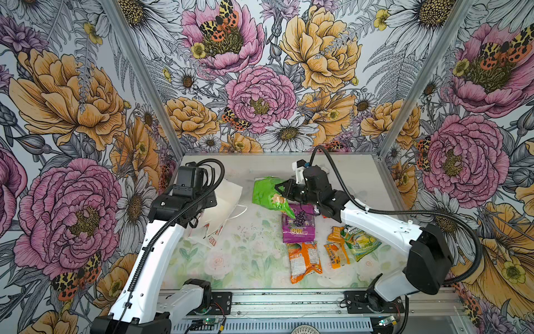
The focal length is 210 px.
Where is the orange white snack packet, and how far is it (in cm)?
(304, 259), 81.7 cm
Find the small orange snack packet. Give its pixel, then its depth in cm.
(336, 251), 86.3 cm
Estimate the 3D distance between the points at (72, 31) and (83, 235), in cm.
57.6
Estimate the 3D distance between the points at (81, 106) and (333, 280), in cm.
101.4
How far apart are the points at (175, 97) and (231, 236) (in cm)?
69.0
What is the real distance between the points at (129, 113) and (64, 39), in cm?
29.1
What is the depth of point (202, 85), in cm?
94.7
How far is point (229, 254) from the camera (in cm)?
86.9
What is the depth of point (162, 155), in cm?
107.2
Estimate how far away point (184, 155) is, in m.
1.23
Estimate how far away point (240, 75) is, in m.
0.92
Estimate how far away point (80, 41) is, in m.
0.61
